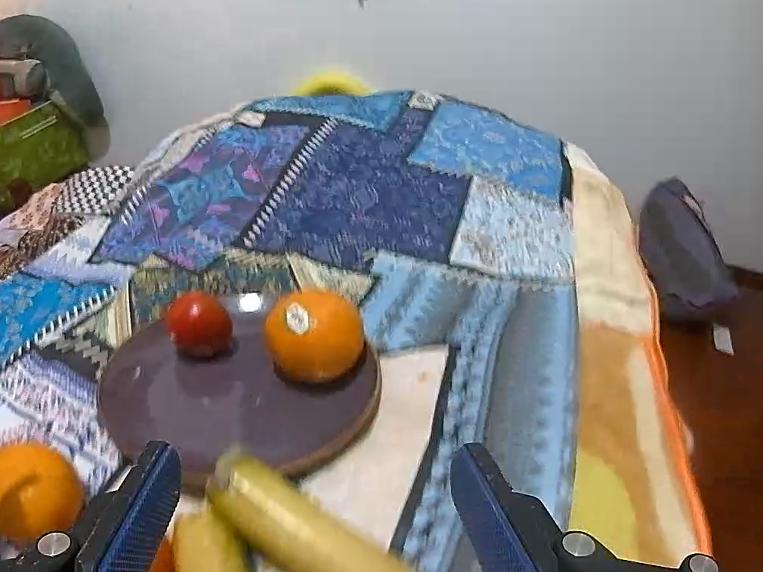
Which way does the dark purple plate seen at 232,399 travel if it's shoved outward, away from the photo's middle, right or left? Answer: left
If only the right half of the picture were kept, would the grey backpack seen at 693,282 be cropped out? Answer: no
